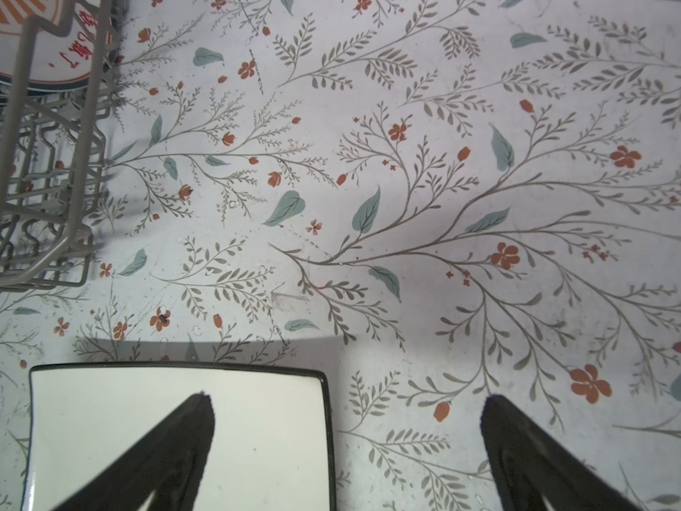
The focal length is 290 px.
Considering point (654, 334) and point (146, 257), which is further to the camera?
point (146, 257)

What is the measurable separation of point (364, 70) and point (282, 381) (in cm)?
21.4

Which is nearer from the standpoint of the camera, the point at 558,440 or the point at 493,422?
the point at 493,422

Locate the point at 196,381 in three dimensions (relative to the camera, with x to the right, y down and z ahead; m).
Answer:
(-0.090, 0.074, 0.185)

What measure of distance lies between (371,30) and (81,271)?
0.986 ft

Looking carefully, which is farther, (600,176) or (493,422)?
(600,176)

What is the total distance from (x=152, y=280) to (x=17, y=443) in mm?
153

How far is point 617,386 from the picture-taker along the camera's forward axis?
150 mm

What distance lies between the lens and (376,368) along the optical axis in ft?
0.586

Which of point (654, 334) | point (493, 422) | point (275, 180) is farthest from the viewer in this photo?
point (275, 180)

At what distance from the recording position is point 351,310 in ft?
0.617

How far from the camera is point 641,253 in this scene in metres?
0.157

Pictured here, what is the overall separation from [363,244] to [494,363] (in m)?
0.103

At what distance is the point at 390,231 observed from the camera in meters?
0.191

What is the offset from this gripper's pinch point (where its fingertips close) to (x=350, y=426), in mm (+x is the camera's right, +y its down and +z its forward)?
(4, 49, 81)

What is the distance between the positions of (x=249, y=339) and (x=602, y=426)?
8.26 inches

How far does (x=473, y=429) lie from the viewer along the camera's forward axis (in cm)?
16.1

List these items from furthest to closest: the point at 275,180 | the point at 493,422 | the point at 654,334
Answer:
the point at 275,180
the point at 654,334
the point at 493,422

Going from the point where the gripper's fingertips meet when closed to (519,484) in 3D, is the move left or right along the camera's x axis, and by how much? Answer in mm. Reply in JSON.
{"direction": "right", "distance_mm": 48}

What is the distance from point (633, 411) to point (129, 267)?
0.340 m

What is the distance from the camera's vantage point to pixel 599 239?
0.533 ft

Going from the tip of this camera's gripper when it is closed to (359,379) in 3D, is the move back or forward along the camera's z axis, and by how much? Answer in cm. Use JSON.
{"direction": "forward", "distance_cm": 8.4}

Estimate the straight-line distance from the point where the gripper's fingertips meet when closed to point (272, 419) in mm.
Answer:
94

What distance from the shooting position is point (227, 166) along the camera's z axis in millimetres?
229

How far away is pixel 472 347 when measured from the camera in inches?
6.63

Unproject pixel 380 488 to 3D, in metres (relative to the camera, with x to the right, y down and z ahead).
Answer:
(0.023, 0.125, 0.167)

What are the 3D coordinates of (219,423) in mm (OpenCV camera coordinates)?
(-74, 97, 181)
